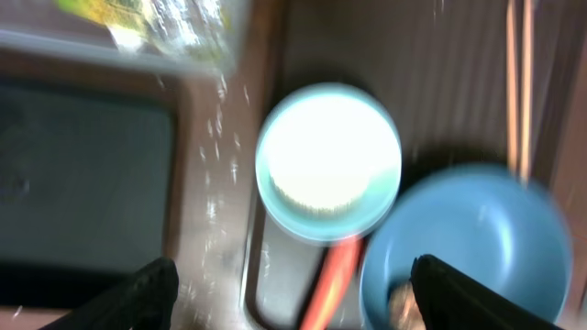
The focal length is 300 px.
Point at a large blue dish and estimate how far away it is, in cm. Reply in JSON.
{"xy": [475, 220], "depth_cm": 30.8}
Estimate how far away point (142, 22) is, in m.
0.25
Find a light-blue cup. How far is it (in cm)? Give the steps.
Position in the image: (355, 221)
Edges: (328, 83), (328, 241)
Apparent span = 241 - 83 = 158 px
Real span ~ 14.4 cm
Depth = focal length * real span / apparent span = 300 * 14.4 / 158 = 27.3 cm
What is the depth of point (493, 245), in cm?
31.1
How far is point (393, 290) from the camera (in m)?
0.30
